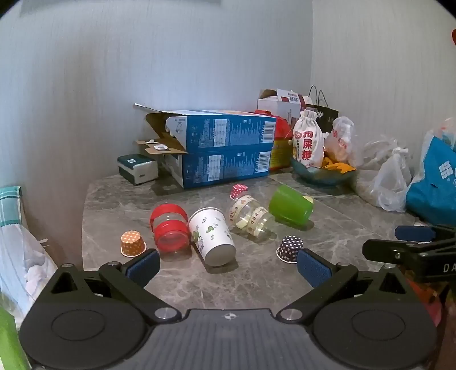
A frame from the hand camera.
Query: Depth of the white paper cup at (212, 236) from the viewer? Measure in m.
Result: 0.318 m
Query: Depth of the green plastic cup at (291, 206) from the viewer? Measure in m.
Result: 0.413 m
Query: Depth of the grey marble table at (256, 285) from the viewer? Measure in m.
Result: 0.302 m
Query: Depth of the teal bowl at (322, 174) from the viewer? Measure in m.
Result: 0.607 m
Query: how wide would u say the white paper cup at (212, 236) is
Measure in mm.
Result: 58 mm
